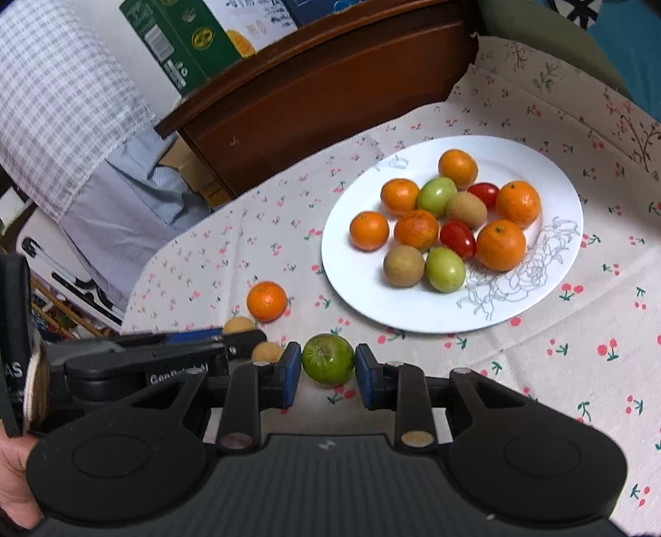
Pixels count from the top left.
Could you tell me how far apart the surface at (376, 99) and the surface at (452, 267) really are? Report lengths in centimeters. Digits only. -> 29.9
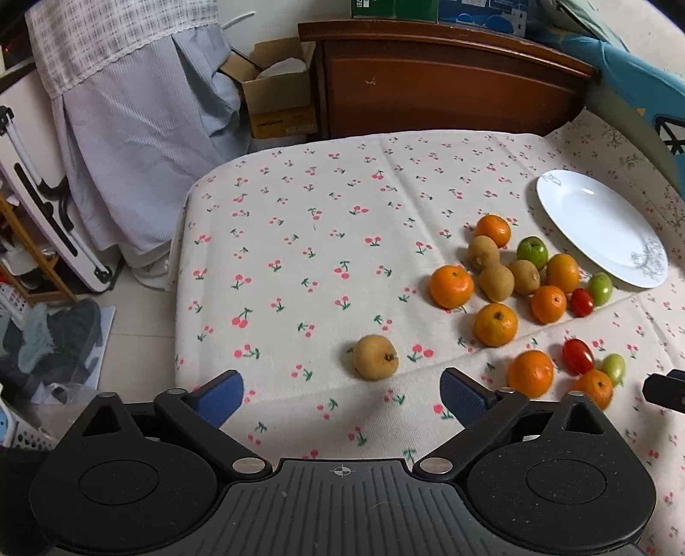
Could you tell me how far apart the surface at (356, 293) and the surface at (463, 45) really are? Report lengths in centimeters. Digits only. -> 38.2
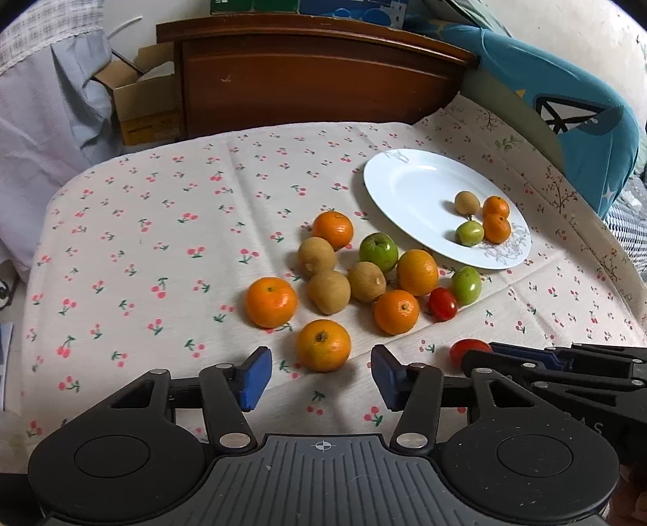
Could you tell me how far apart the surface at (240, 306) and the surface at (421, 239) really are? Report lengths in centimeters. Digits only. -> 15.8
